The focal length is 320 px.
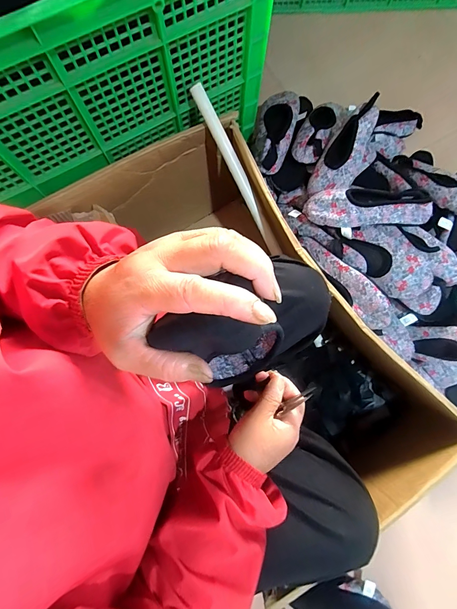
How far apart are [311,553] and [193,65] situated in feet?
2.52

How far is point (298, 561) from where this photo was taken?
0.43 metres

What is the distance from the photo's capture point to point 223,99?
64.7cm

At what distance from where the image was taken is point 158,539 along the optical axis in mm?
314

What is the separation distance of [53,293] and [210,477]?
0.23 m

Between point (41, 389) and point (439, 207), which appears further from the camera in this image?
point (439, 207)

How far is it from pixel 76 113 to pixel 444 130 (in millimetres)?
1015

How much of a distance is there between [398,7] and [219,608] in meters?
1.53

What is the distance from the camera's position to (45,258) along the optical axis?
0.23m

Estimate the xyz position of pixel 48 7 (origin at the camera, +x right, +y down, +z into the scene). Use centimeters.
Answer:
(-20.4, -33.6, 36.1)

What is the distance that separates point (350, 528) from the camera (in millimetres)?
414

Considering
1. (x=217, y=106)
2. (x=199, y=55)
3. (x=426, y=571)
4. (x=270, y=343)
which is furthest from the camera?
(x=426, y=571)

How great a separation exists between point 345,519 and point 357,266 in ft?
1.54

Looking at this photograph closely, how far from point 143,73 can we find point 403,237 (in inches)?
23.29

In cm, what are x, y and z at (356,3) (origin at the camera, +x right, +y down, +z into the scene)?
(39.9, -94.1, 99.6)

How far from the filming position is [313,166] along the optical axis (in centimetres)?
77.0

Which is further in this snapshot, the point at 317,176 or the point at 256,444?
the point at 317,176

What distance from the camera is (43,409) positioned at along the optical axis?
0.19 m

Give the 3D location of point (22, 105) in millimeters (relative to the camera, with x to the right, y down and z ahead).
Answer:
(-295, -284, 456)

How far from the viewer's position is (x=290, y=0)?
3.217ft

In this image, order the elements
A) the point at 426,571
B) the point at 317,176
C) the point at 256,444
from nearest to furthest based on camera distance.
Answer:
the point at 256,444, the point at 317,176, the point at 426,571

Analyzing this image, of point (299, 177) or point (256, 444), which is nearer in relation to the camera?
point (256, 444)

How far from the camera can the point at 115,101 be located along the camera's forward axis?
1.738 ft
